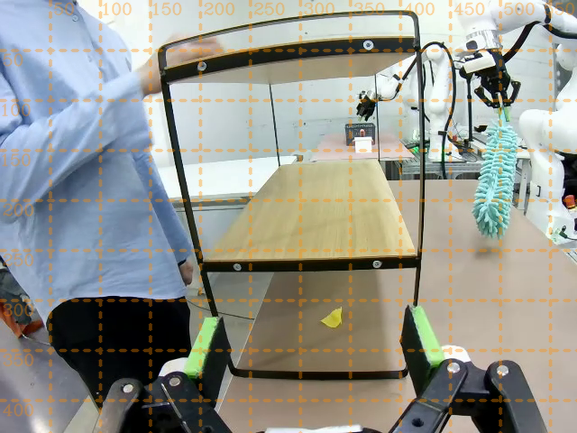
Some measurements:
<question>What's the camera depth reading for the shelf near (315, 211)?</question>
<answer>0.393m.</answer>
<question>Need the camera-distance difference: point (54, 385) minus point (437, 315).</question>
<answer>0.766m.</answer>
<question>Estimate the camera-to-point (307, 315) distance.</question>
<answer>0.462m.</answer>
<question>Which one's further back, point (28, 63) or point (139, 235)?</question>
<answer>Point (139, 235).</answer>
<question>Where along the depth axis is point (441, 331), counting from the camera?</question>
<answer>0.386m.</answer>
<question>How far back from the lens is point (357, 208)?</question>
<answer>0.386m.</answer>
